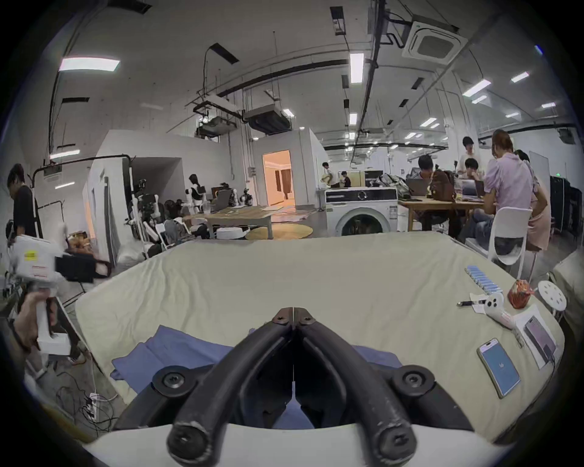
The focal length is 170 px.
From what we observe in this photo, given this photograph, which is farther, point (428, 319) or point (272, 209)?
point (272, 209)

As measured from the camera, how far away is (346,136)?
705.9 centimetres

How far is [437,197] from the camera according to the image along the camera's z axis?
107.2 cm

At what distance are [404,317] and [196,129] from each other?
7307 mm

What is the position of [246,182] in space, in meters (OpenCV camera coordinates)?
(-1.629, -1.837, 5.942)

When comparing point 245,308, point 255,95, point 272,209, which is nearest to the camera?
point 245,308

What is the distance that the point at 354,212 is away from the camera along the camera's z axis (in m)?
1.276

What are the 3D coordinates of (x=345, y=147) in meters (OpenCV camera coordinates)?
(2.497, -4.014, 7.216)

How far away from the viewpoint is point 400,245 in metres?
0.776

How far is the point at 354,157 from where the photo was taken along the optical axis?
7.233 metres

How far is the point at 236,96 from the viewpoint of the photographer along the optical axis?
15.434 feet

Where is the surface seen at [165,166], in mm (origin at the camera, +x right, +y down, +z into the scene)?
(-3927, -2073, 4156)

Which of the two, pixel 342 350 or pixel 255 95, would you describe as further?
pixel 255 95

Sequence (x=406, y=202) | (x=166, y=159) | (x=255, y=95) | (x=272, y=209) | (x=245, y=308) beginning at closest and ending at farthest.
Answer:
(x=245, y=308)
(x=406, y=202)
(x=272, y=209)
(x=166, y=159)
(x=255, y=95)

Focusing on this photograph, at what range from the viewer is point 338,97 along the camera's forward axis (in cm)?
594.8

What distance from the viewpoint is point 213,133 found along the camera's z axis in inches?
199.90

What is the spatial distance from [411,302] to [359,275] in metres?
0.218

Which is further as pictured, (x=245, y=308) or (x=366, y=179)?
(x=366, y=179)

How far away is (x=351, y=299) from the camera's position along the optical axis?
0.446 meters

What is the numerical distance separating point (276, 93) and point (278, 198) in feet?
14.639

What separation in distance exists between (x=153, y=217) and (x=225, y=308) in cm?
313.8

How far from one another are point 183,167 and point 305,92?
18.371 feet

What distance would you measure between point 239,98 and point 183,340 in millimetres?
6899
